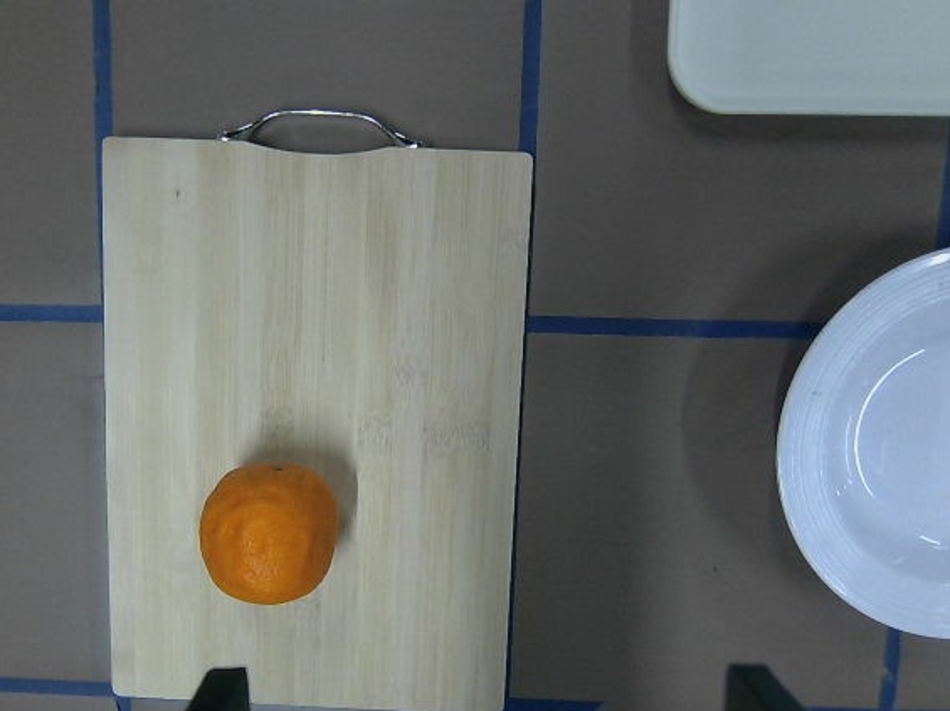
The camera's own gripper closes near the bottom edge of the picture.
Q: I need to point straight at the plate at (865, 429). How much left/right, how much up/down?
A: right by 24.3 cm; up by 1.1 cm
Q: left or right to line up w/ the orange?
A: left
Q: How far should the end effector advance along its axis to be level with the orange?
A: approximately 23.8 cm
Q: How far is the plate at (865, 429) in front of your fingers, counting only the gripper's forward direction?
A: approximately 29.6 cm
